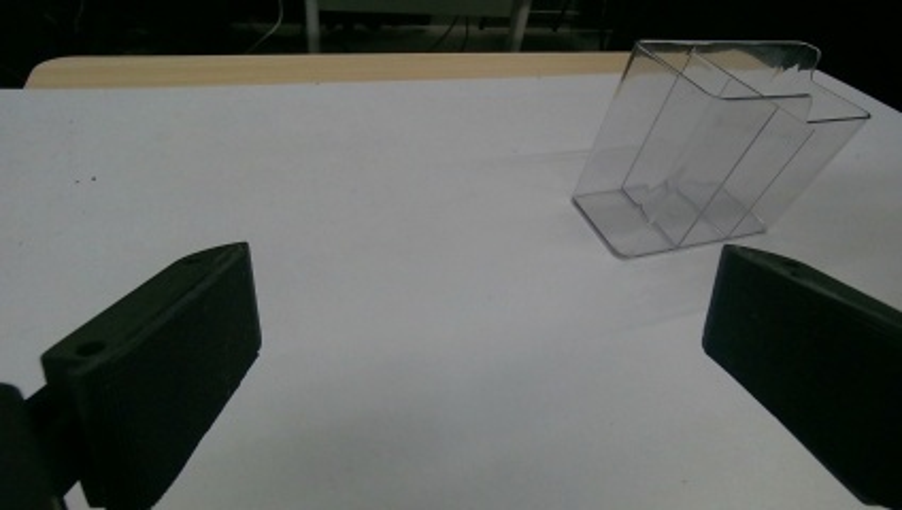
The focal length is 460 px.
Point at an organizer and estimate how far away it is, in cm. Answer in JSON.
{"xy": [724, 130], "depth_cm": 21.1}
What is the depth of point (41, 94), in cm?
29.6
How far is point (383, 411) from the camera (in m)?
0.18
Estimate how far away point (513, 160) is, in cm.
32.4
